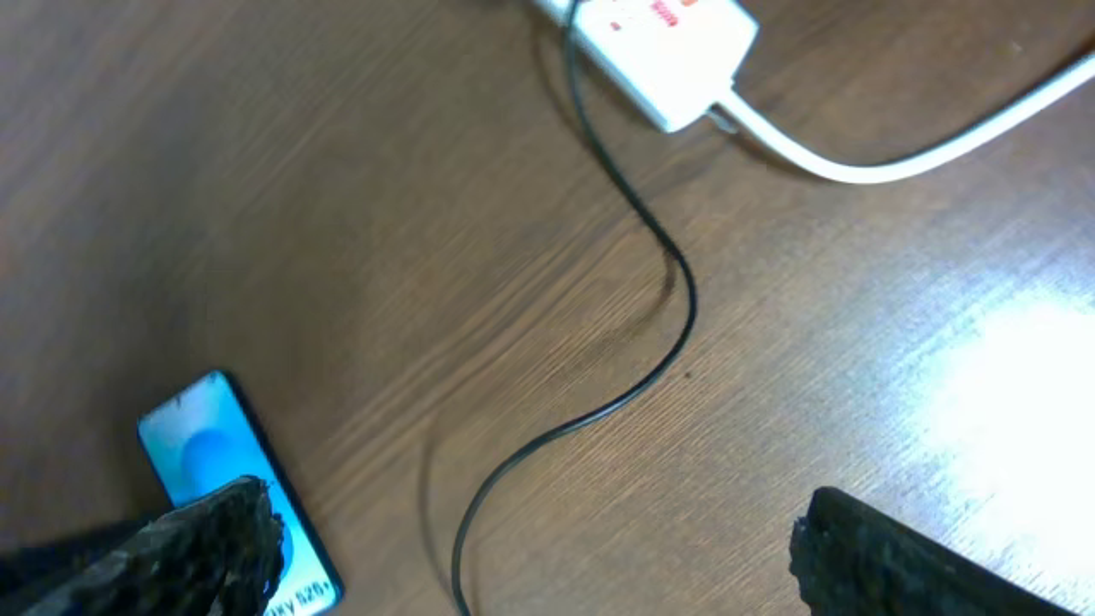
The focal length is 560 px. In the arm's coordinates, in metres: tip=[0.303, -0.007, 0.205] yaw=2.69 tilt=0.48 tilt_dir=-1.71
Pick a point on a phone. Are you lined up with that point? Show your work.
Phone: at (202, 437)
Spot straight below the gripper: (606, 380)
Gap right in the picture: about -0.246 m
Gap up in the picture: about -0.038 m
Picture right, in the arm's axes = (cos(yaw), sin(yaw)) = (cos(2.69), sin(2.69)) = (-0.900, 0.436)
Picture up, in the arm's axes = (-sin(yaw), cos(yaw)) = (-0.436, -0.900)
Move = gap right * picture right + gap up * picture up = -0.246 * (-0.900, 0.436) + (-0.038) * (-0.436, -0.900) = (0.238, -0.073) m
Goal = tip + move = (0.303, -0.007) + (0.238, -0.073) = (0.541, -0.080) m
Length of the move = sqrt(0.238^2 + (-0.073)^2) = 0.249 m
Lined up (within 0.02 m)? 0.249 >= 0.02, so no
